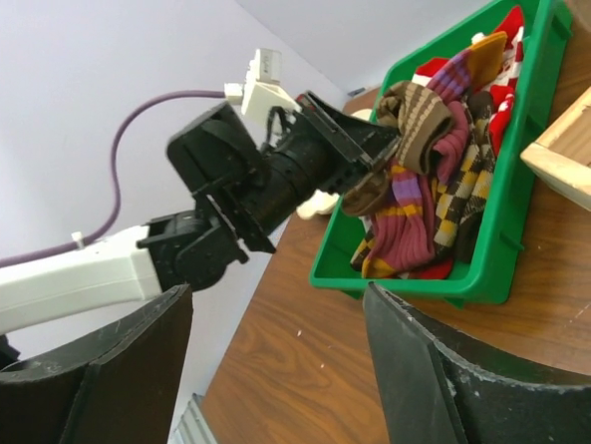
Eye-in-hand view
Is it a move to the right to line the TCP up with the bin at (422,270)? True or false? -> true
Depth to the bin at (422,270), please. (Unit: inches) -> 15.7 inches
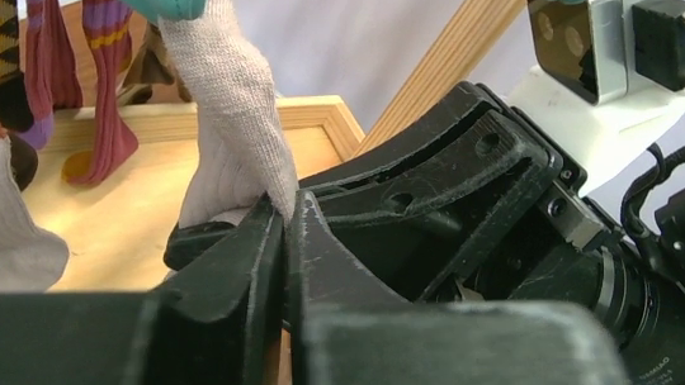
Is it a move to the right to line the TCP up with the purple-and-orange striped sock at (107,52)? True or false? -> false
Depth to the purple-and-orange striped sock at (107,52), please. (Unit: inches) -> 15.6 inches
